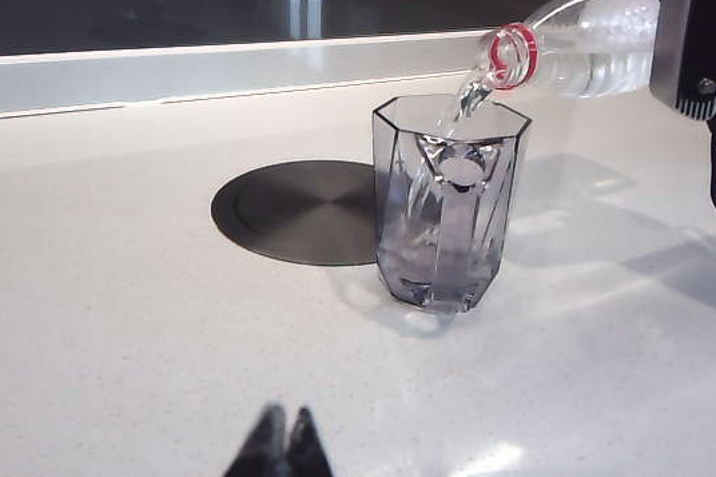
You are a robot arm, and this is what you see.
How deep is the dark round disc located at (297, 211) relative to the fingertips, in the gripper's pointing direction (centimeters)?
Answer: 30.7 cm ahead.
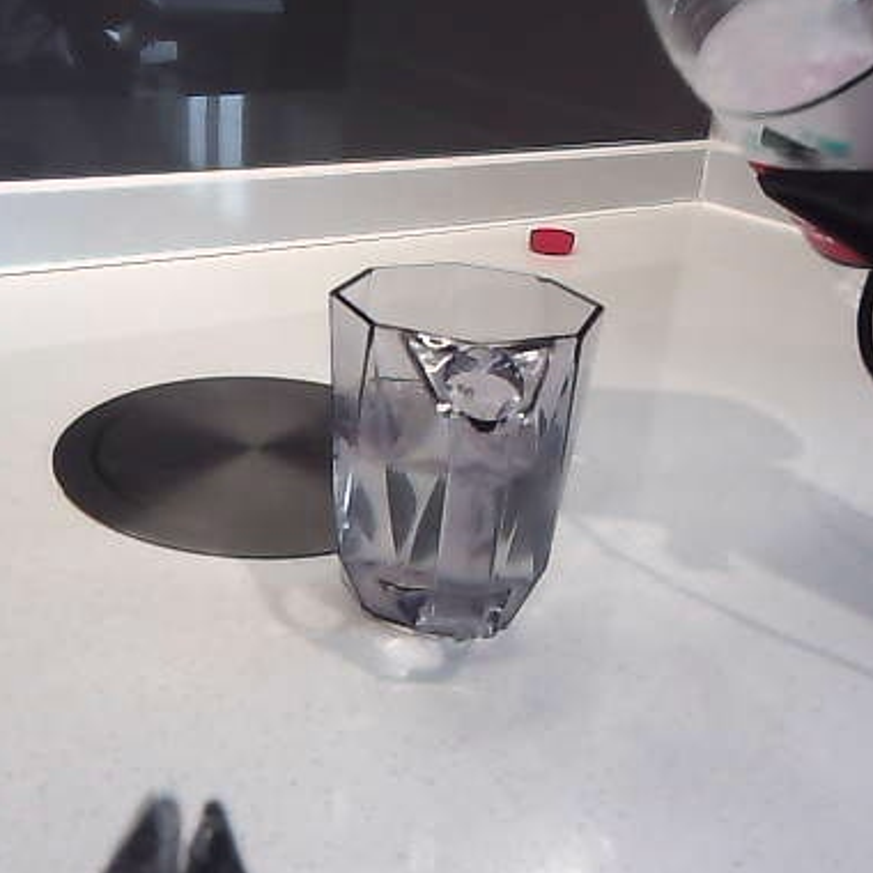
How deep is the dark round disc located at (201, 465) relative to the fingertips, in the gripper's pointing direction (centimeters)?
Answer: 30.7 cm ahead.
